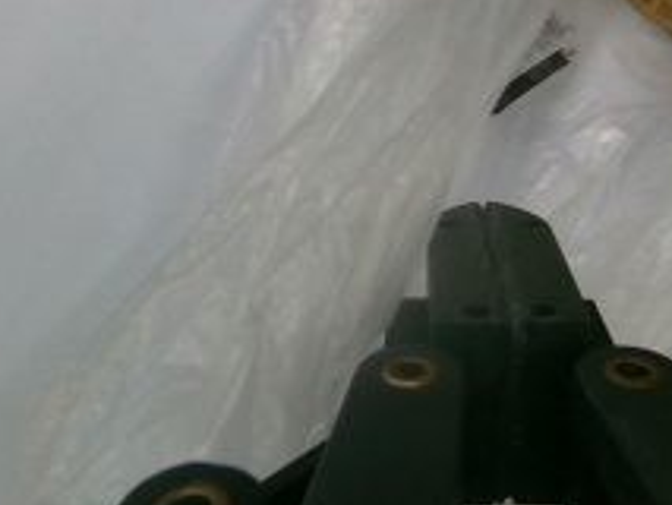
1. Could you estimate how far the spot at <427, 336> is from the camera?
85 mm
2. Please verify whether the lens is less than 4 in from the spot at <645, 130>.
nope
